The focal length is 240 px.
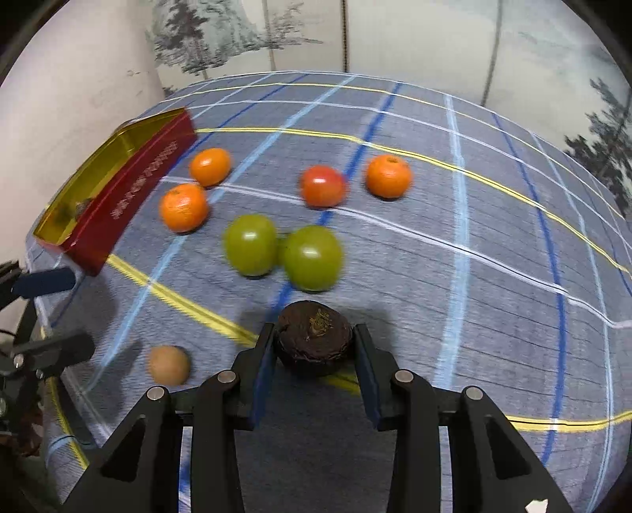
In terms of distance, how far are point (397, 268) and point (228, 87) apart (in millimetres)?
570

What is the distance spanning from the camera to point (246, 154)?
23.2 cm

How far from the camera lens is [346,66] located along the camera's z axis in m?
0.64

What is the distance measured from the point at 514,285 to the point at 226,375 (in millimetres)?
189

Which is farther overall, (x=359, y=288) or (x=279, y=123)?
(x=279, y=123)

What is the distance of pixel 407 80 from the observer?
0.60m

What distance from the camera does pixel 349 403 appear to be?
0.357 feet

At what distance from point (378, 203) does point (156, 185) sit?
0.24m

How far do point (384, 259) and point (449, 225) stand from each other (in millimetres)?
67

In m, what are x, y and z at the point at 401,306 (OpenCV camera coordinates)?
(0.052, 0.022, 0.135)

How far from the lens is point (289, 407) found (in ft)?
0.36

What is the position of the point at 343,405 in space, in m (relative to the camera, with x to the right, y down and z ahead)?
(0.015, 0.070, 0.109)

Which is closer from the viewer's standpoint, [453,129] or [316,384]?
[316,384]

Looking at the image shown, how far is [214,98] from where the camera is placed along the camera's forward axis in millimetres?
386

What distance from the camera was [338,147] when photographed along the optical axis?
22.6 centimetres

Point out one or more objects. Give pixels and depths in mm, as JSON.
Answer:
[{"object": "dark brown round fruit", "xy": [314, 341], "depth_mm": 102}, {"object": "red tomato", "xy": [323, 186], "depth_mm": 161}]

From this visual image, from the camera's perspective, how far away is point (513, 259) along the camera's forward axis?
145 mm

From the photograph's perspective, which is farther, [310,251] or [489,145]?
[489,145]
